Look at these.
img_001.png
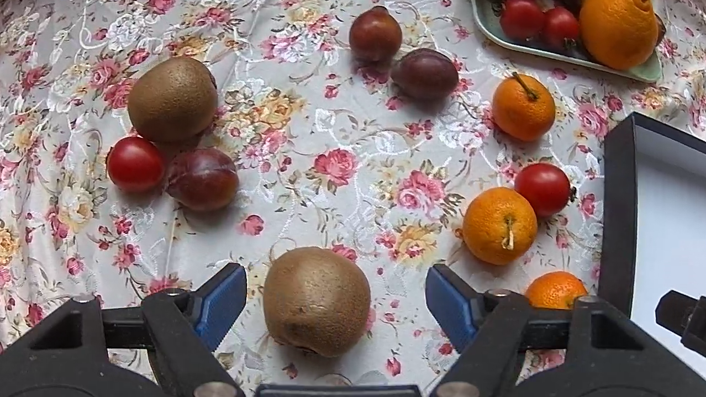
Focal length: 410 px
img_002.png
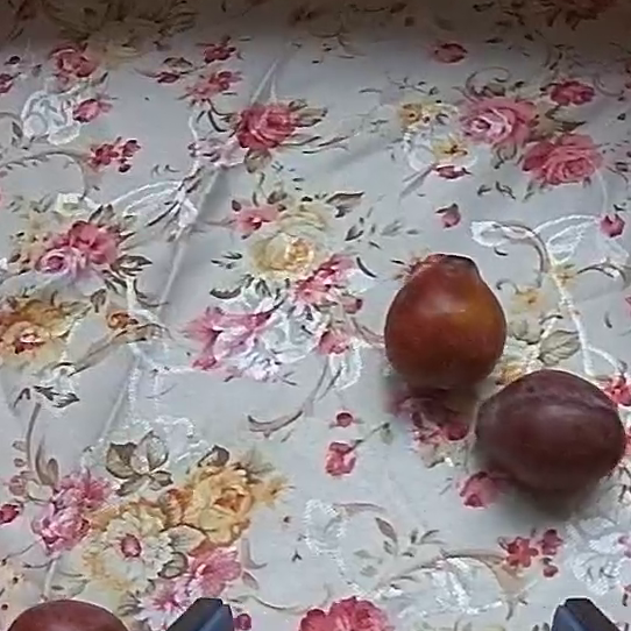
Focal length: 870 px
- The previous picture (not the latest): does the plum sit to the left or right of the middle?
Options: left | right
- left
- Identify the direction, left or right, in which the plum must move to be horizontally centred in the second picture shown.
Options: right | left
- left
